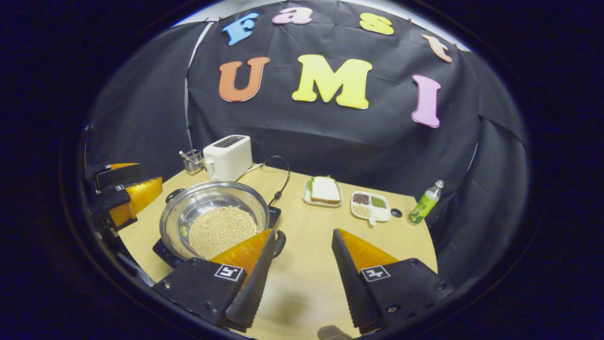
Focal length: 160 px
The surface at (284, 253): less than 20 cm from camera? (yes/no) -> no
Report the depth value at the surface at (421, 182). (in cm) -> 68.7
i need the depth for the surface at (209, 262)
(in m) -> 0.067
